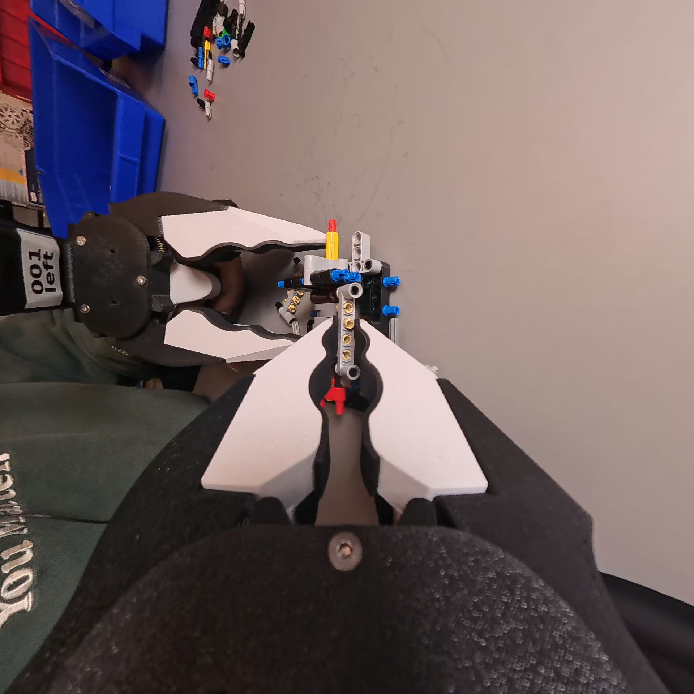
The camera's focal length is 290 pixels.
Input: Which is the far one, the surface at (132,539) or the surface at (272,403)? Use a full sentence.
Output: Between the surface at (132,539) and the surface at (272,403), the object deeper in the scene is the surface at (272,403).
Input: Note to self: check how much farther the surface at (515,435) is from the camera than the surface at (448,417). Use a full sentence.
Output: Subtracting the depth of the surface at (448,417) from that of the surface at (515,435) gives 0.052 m.
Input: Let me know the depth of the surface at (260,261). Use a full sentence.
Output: From where the picture was taken, the surface at (260,261) is about 0.256 m away.
